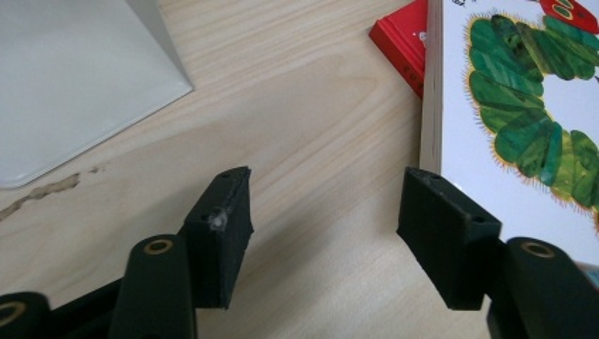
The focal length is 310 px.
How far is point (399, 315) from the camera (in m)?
0.135
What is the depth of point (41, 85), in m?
0.128
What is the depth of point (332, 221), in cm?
14.0
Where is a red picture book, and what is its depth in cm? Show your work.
Position in the image: (403, 38)
Opposite edges: (378, 47), (425, 49)
Span in pixels = √((425 - 378)² + (49 - 47)²) = 47 px
Physical span ≈ 2.5 cm
Distance = focal length · physical span / span in pixels = 310 · 2.5 / 47 = 16.5 cm
